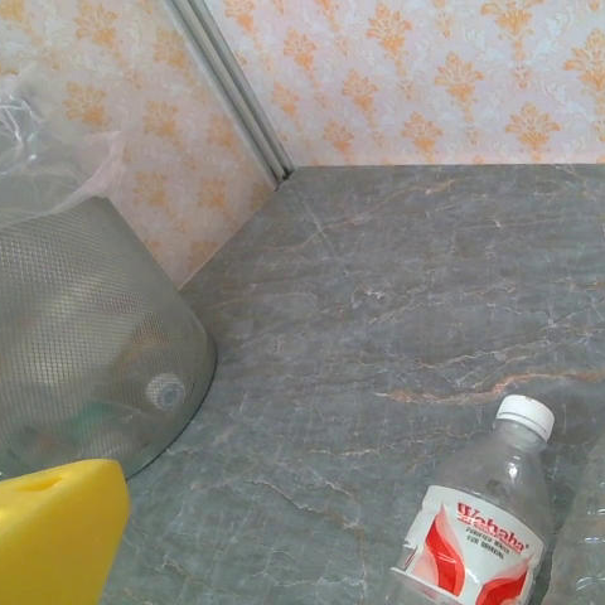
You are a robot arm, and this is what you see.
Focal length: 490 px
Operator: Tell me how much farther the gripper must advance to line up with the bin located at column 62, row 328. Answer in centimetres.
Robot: 24.7 centimetres
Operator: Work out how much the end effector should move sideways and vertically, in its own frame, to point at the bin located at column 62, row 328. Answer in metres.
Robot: left: 0.227 metres, then down: 0.105 metres
